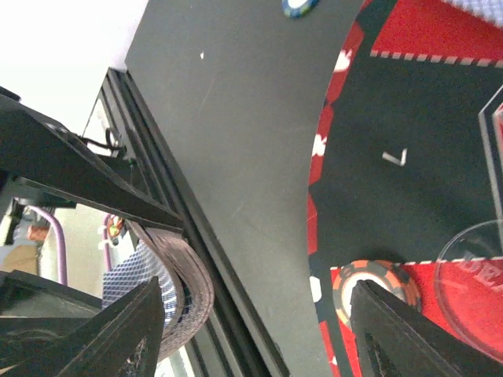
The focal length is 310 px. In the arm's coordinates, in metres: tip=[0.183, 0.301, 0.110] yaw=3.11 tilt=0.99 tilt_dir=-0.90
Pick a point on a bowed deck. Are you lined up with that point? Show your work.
Bowed deck: at (177, 301)
Spot straight below the gripper: (380, 282)
Gap right in the picture ≈ -0.029 m
Gap up in the picture ≈ -0.004 m
Picture right, in the arm's axes = (cos(yaw), sin(yaw)) = (cos(3.11), sin(3.11)) = (-1.000, 0.032)
Picture up, in the arm's axes = (-sin(yaw), cos(yaw)) = (-0.032, -1.000)
Move = gap right · picture right + gap up · picture up = -0.029 · (-1.000, 0.032) + (-0.004) · (-0.032, -1.000) = (0.029, 0.003) m
New position = tip + move = (0.183, 0.301) + (0.029, 0.003) = (0.212, 0.304) m
Distance to move = √(0.029² + 0.003²) = 0.029 m
Lined up (within 0.02 m)? 0.029 ≥ 0.02, so no
